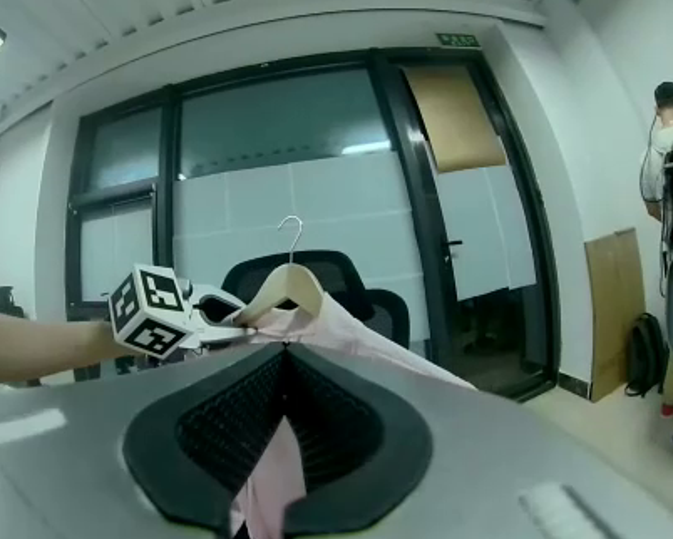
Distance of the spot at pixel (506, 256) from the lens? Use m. 1.539m
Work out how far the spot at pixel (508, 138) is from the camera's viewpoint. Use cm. 153.4cm
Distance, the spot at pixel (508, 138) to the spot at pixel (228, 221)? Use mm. 2029mm
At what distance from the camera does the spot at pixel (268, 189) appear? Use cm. 146.6cm
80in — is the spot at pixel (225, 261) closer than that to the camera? Yes
